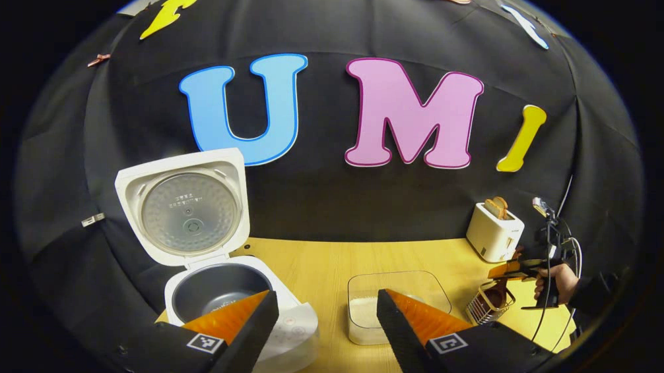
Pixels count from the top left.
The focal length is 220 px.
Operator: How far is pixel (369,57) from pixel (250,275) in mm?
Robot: 592 millimetres.
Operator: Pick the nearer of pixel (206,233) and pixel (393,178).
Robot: Pixel (206,233).
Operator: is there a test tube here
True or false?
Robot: False.
